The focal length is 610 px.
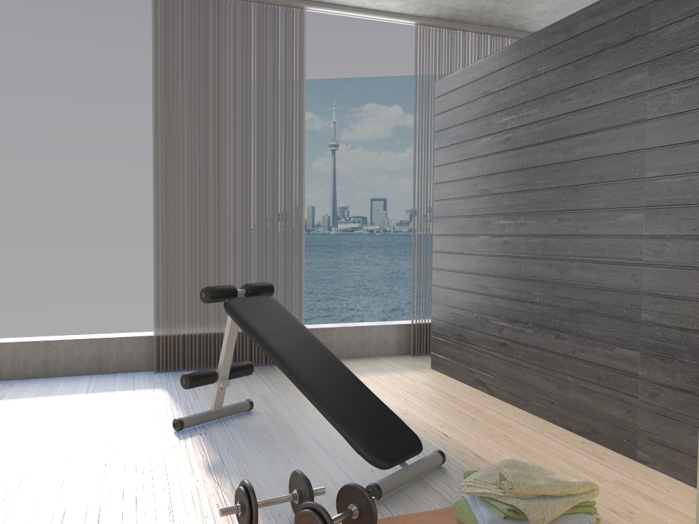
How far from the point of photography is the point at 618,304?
2.81 metres

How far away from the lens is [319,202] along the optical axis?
3451 cm

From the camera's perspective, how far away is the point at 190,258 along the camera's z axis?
4.39 m

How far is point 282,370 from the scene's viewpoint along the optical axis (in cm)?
266

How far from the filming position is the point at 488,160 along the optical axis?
3.82 meters

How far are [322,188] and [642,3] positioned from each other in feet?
105

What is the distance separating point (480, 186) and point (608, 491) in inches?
81.3

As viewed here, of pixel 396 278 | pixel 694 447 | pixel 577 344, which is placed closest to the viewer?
pixel 694 447

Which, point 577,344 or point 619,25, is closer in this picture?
point 619,25

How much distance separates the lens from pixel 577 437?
3042 mm

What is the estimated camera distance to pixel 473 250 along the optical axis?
3998 mm

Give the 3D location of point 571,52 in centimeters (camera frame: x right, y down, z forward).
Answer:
(113, -107, 310)

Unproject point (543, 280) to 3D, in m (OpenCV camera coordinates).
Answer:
(1.07, 0.10, 3.32)

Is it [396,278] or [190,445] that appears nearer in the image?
[190,445]

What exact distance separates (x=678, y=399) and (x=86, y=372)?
3.67 metres

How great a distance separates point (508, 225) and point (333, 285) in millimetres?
31055

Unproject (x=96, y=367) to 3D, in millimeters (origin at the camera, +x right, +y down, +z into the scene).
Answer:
(-1788, 746, 4281)

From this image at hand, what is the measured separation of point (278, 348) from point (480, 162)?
195 centimetres

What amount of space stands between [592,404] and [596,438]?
159 mm

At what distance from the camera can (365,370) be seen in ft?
14.7

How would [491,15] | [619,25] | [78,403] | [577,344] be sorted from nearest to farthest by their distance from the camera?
[619,25], [577,344], [78,403], [491,15]

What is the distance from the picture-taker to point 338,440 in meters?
2.96

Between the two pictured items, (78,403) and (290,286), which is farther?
(290,286)
